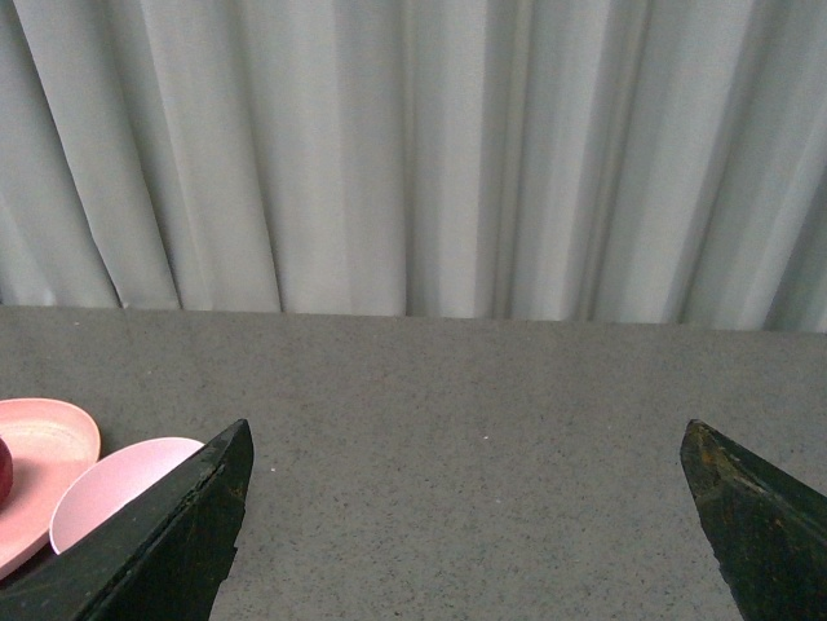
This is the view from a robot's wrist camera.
**Question:** Please tell me the depth of the bowl near <111, 490> as seen from the camera. No need to be exact. Spell it out.
**Answer:** Forty-two centimetres

**Question:** Which direction, left or right, aligns the end effector with the bowl near <111, 490>?
**Answer:** Left

**Question:** Does the hand have to go higher or lower in its camera image to point at the bowl near <111, 490>?
**Answer:** Down

